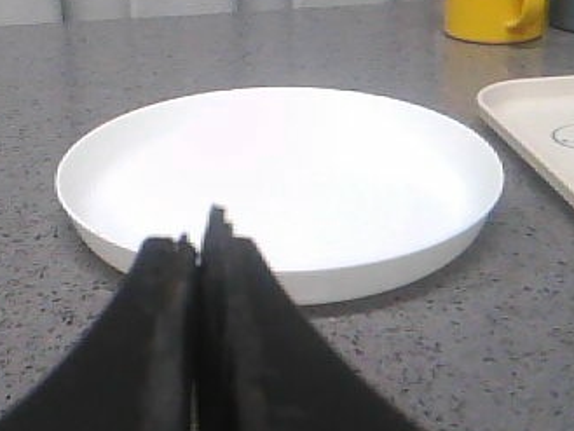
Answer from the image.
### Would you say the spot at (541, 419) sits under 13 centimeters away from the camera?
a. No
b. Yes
a

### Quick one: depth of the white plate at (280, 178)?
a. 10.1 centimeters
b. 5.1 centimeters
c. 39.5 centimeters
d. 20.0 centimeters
c

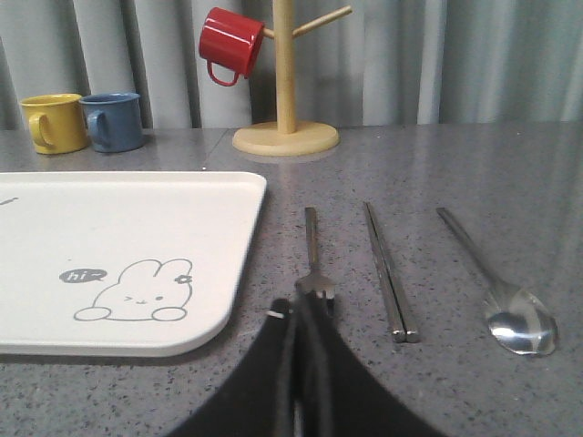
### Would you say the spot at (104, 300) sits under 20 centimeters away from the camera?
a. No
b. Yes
a

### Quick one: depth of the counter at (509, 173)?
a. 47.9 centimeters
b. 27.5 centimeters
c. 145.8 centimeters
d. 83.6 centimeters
a

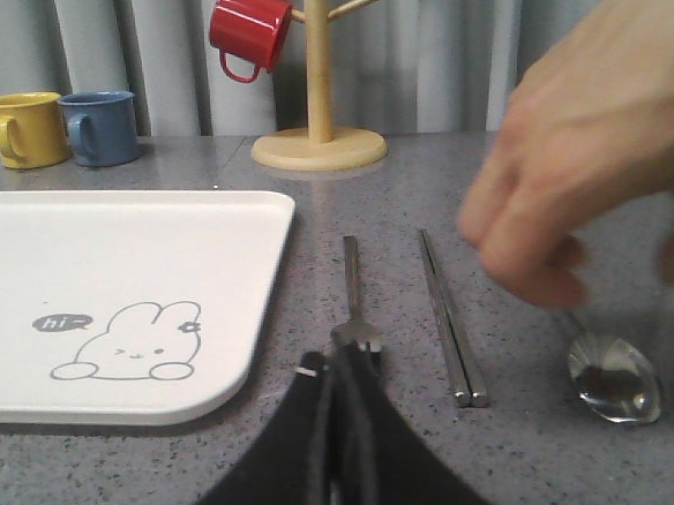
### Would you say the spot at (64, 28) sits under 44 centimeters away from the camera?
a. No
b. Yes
a

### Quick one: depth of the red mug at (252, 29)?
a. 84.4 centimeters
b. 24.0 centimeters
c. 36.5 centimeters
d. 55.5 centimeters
d

